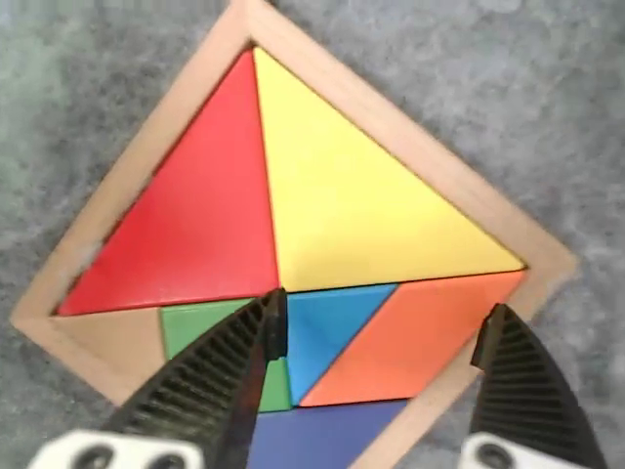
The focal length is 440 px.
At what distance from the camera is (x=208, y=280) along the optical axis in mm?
132

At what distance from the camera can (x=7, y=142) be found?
13.8 centimetres

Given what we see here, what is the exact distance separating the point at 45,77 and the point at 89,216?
0.046 meters

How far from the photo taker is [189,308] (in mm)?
133

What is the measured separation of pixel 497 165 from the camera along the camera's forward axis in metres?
0.129

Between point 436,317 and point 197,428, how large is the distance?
0.077 metres

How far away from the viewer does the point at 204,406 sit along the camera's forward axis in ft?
0.277

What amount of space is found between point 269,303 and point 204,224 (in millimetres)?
32

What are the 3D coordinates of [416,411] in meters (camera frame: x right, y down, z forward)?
(0.029, 0.055, 0.138)

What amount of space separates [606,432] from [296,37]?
151 millimetres

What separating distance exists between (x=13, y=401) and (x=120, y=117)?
10.3cm

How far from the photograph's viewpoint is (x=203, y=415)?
82 millimetres

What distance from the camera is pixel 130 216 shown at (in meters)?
0.131

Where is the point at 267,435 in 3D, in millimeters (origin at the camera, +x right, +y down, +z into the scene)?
(-18, 63, 140)

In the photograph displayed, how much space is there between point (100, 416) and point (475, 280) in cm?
12.9

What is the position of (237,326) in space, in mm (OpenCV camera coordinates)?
(-21, 22, 107)

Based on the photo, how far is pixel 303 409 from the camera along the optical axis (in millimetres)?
138

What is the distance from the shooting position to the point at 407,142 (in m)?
0.123
